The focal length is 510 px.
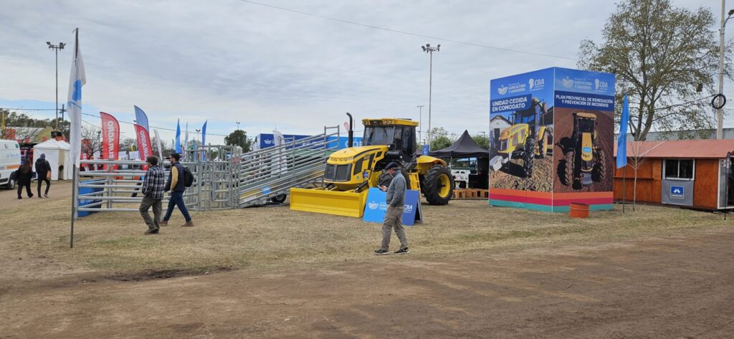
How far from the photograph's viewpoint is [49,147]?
32.2 metres

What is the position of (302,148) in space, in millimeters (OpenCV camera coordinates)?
(-2270, -735, 18078)

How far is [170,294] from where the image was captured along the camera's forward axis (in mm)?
6293

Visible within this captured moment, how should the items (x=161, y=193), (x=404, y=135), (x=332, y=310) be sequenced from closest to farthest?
(x=332, y=310)
(x=161, y=193)
(x=404, y=135)

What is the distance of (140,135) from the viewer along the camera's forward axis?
1608cm

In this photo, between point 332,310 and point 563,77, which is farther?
point 563,77

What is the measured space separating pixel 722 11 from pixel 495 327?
84.2 ft

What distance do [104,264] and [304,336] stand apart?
5.04m

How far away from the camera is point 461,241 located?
11.1 meters

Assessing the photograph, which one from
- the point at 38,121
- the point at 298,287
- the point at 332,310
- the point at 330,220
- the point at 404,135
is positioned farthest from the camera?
the point at 38,121

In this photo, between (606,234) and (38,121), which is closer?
(606,234)

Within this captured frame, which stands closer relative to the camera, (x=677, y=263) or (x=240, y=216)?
(x=677, y=263)

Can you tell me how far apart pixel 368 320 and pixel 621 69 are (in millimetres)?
30092

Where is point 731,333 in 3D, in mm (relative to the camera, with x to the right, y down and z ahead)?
(3502, 1577, 4910)

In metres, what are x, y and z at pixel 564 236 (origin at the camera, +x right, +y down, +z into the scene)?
(4.76, 1.62, 12.31)

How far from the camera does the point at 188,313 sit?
5.43 m

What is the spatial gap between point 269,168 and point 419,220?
6825mm

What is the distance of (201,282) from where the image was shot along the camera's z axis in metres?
7.02

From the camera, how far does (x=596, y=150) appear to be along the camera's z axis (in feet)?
57.9

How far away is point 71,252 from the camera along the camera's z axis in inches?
357

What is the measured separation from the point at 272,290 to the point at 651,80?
29.6m

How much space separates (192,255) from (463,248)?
519 centimetres

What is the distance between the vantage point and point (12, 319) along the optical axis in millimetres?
5305
